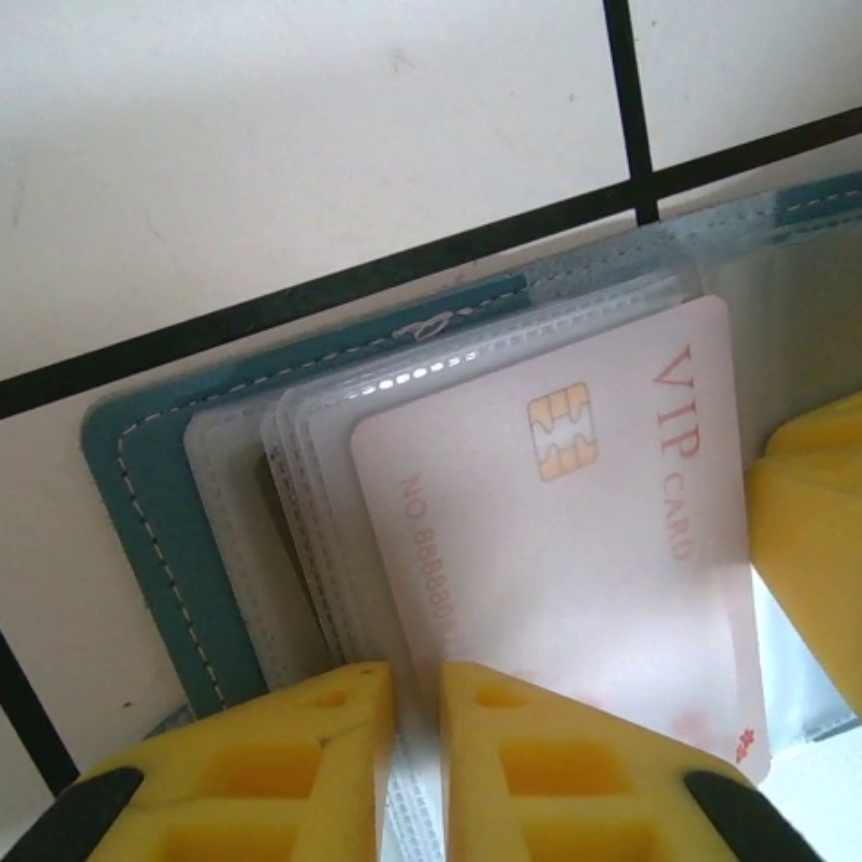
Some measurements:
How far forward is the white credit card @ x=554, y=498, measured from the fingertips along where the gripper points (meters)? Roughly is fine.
approx. 0.01 m
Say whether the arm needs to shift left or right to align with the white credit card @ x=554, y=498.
right
